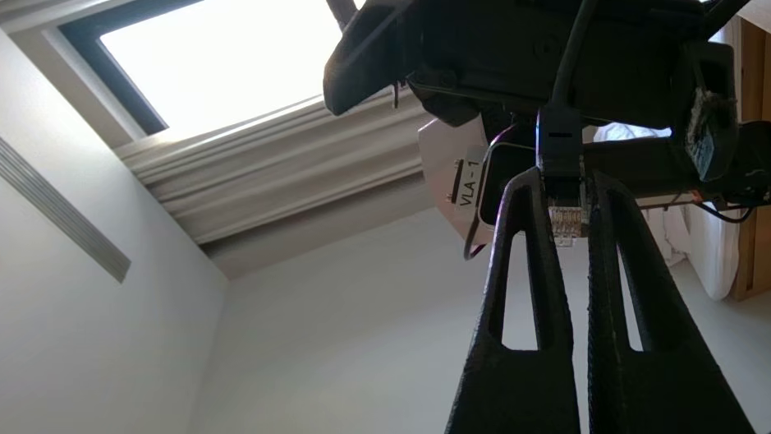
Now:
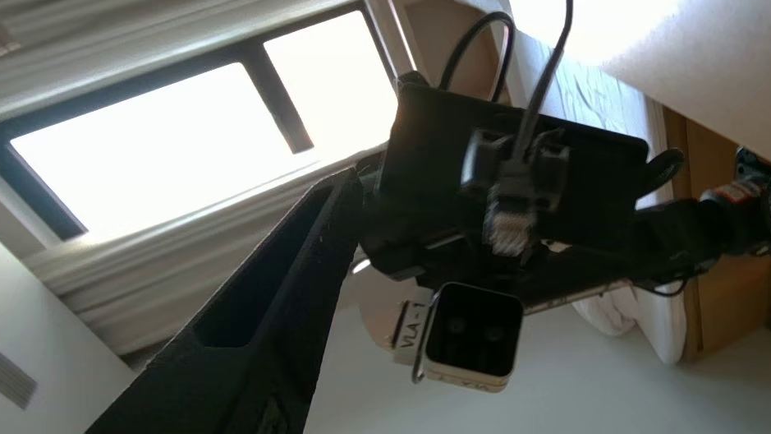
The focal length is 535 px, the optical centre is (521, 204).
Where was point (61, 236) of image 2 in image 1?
[145, 130]
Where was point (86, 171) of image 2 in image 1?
[166, 69]
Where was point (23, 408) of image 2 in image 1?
[120, 282]
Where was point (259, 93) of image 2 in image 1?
[327, 1]
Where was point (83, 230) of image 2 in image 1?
[164, 126]
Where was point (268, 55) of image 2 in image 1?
out of view
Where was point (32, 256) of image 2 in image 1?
[122, 147]
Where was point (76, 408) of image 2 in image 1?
[164, 286]
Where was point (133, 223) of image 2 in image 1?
[209, 123]
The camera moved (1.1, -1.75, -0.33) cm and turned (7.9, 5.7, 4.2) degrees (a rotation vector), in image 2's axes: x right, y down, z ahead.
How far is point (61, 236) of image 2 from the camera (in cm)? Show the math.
Match in image 1: (145, 130)
Lens distortion: small
Without the rotation = (145, 130) rotated by (-7.9, -5.7, -4.2) degrees = (60, 233)
Parallax in y = 233 - 236 = -3 px, too small to triangulate
Depth by eye ≈ 224.6 cm
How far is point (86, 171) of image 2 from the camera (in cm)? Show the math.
Match in image 1: (166, 69)
Lens distortion: small
Without the rotation = (166, 69) rotated by (-7.9, -5.7, -4.2) degrees = (86, 168)
Parallax in y = 168 - 171 = -3 px, too small to triangulate
Depth by eye ≈ 217.3 cm
